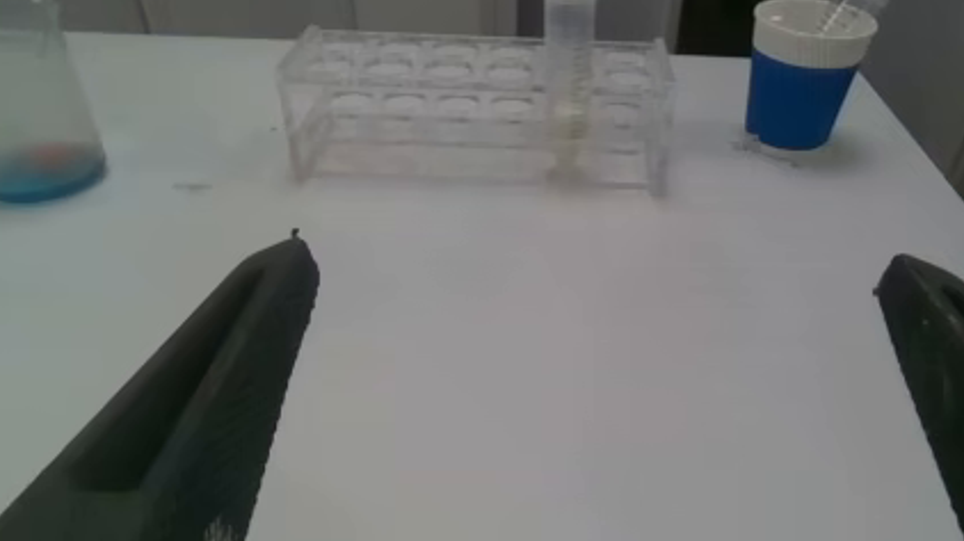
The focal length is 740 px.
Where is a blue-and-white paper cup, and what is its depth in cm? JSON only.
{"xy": [802, 65], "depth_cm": 47.2}
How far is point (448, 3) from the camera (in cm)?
114.4
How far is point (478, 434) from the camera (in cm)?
32.2
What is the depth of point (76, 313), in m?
0.374
